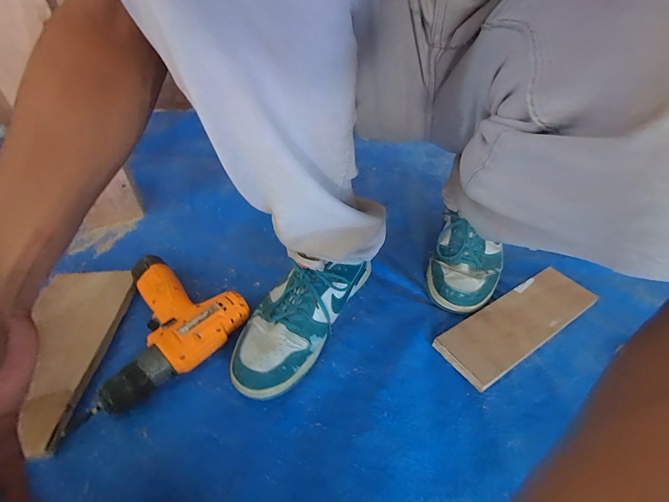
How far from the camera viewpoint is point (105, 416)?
0.357 metres

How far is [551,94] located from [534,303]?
42.3 centimetres

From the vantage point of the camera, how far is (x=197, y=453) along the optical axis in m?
0.340

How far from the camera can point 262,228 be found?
616mm

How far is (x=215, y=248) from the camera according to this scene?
58.5 centimetres

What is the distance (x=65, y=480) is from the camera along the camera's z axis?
1.035 feet

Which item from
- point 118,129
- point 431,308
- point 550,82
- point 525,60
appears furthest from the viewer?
point 431,308

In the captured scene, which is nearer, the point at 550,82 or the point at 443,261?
the point at 550,82

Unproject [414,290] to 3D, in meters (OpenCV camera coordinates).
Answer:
(0.126, 0.062, 0.502)

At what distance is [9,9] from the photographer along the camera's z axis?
0.416 m

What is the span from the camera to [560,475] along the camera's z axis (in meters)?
0.141

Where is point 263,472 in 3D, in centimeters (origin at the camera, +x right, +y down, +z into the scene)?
(-7.2, 22.7, 32.6)

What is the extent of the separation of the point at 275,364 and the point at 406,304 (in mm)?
216

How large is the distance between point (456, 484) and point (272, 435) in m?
0.194

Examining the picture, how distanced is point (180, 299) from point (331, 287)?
21.0 centimetres

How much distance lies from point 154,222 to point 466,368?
2.011 ft

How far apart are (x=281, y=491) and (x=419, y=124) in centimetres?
43.6

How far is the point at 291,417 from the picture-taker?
1.194 feet

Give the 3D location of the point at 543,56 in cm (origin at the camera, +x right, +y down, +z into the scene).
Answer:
(8.3, -7.7, 12.7)

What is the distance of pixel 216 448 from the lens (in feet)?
1.126

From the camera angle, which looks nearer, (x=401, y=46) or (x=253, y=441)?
(x=401, y=46)

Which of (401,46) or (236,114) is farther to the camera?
(401,46)

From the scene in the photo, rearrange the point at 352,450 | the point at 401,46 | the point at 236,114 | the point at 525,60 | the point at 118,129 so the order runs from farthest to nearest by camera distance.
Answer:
the point at 352,450 > the point at 401,46 > the point at 118,129 > the point at 236,114 > the point at 525,60
